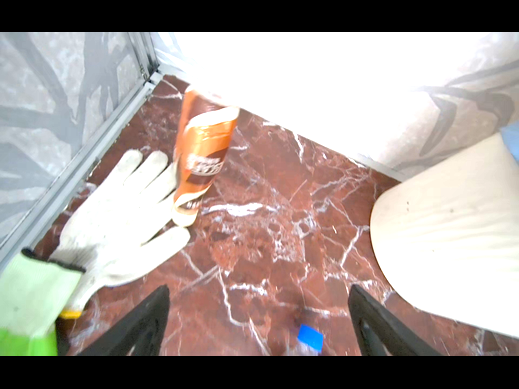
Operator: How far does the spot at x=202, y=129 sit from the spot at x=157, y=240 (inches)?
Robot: Approximately 6.4 inches
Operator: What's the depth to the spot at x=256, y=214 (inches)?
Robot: Approximately 12.0 inches
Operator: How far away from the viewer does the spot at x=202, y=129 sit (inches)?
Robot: Approximately 7.1 inches
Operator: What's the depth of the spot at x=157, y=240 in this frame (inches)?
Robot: Approximately 9.9 inches
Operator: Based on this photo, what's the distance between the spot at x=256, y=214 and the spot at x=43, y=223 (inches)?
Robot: Approximately 11.6 inches
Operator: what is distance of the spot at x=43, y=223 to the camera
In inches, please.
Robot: Approximately 9.6 inches
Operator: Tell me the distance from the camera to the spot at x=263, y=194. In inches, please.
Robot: Approximately 12.5 inches
